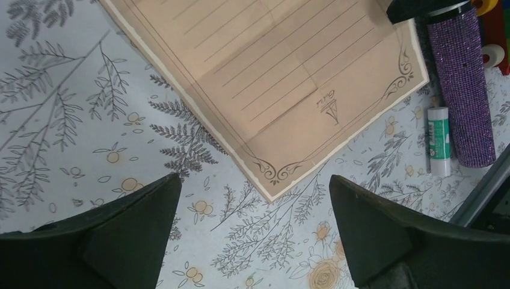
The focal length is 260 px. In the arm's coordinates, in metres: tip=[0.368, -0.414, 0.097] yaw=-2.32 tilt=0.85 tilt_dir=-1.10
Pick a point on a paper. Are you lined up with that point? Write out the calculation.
Paper: pixel (287, 70)
Going straight down, the gripper lands at: (219, 161)
Offset right in the picture ≈ 0.056 m
Offset up in the picture ≈ 0.078 m
Picture right, in the arm's axes = (cos(yaw), sin(yaw)) = (cos(-2.32), sin(-2.32)) = (-0.681, -0.732)
Picture up, in the arm's axes = (-sin(yaw), cos(yaw)) = (0.732, -0.681)
Move = offset right × picture right + offset up × picture up = 0.056 × (-0.681, -0.732) + 0.078 × (0.732, -0.681) = (0.019, -0.094) m
Target = tip + move = (0.368, -0.414) + (0.019, -0.094) = (0.387, -0.508) m
Distance to move = √(0.019² + (-0.094)²) = 0.096 m
Lined up (within 0.02 m)? 0.096 ≥ 0.02, so no
